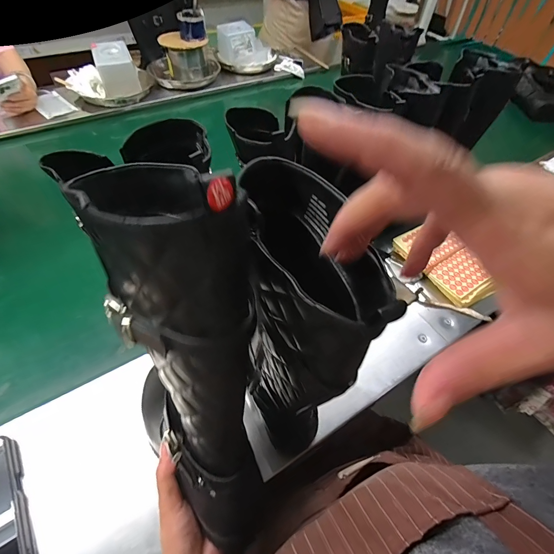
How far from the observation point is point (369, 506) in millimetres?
233

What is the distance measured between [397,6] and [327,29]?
92.8cm

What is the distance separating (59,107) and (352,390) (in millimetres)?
1173

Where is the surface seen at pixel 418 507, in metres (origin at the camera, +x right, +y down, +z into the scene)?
(0.097, 0.158, 0.212)

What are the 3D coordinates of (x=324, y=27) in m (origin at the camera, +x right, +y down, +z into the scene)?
(0.190, -0.987, 1.230)

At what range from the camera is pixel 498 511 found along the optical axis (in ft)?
0.631

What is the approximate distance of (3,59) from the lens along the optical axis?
1.023 m

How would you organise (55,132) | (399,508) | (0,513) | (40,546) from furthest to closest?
(55,132), (0,513), (40,546), (399,508)

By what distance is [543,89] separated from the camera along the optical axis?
1058 mm

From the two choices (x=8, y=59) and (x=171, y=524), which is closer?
(x=171, y=524)

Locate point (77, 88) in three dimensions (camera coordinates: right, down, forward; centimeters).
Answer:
(-61.9, -58.7, 96.6)

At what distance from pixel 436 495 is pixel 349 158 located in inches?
9.46

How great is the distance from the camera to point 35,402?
0.481 metres

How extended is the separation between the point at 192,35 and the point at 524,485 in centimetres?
130.0

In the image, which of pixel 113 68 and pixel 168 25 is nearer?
pixel 113 68

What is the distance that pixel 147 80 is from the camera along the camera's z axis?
1.062 meters

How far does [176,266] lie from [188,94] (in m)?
1.208

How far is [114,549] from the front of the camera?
0.337 meters

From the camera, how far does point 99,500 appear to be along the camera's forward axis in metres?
0.391

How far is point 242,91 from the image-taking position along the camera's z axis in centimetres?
118.7

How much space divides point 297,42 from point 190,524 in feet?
5.799

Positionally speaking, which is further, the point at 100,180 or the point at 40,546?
the point at 40,546

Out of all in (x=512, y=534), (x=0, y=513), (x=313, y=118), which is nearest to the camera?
(x=313, y=118)
